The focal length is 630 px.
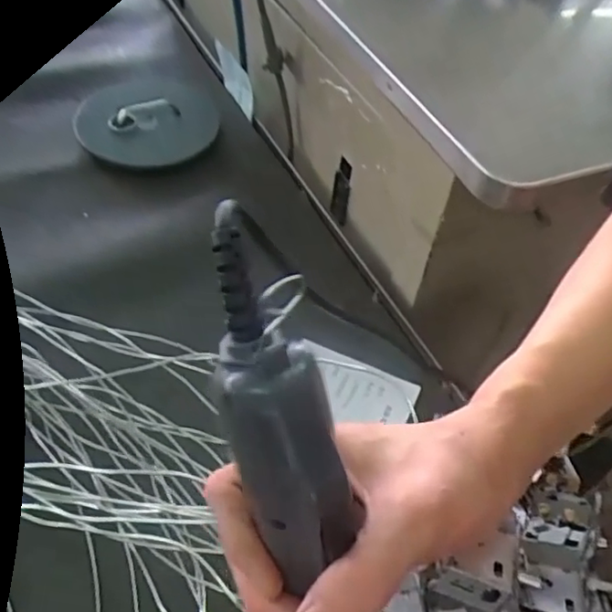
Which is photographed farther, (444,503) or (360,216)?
(360,216)

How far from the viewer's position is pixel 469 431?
9.99 inches

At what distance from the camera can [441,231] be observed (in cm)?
49.4

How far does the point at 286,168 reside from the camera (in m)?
0.647

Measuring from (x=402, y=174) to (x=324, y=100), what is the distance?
5.92 inches

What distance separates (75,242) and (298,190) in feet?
0.716

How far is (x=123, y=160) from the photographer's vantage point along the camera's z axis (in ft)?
2.098

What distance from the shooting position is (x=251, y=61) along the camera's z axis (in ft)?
2.089

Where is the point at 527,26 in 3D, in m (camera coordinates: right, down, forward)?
(0.253, -0.320, 0.726)

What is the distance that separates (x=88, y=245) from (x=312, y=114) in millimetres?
250

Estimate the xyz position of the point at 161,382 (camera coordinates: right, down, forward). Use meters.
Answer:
(-0.093, 0.049, 0.408)

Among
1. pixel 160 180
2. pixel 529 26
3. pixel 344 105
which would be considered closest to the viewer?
pixel 344 105

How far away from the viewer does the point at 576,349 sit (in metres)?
0.282

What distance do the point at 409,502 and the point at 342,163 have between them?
1.413 feet

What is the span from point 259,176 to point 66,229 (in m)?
0.198

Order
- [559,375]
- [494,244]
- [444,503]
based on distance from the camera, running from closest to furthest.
[444,503] → [559,375] → [494,244]

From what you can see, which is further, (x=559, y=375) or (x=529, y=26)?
(x=529, y=26)

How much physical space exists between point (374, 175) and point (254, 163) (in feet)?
0.523

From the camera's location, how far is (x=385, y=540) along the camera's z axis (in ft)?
0.695

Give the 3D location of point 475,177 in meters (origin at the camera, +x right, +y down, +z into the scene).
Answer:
(0.105, -0.080, 0.393)

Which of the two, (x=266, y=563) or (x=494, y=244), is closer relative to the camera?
(x=266, y=563)

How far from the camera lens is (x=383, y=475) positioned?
0.238 m

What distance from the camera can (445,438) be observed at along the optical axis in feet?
0.824
